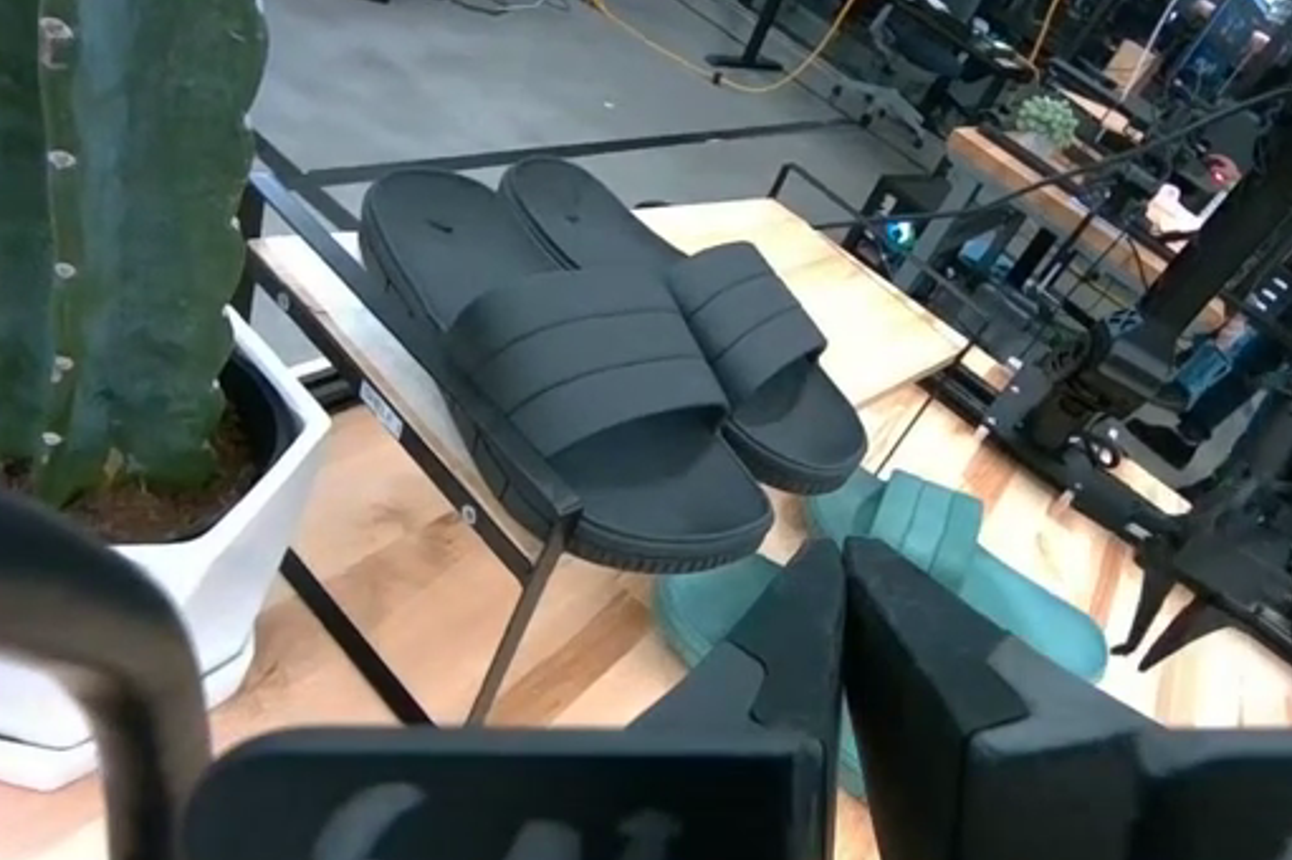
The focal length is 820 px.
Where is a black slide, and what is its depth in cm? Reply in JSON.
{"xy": [554, 347], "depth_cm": 29.5}
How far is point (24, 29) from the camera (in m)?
0.186
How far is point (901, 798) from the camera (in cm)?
7.6
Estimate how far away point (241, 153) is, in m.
0.231
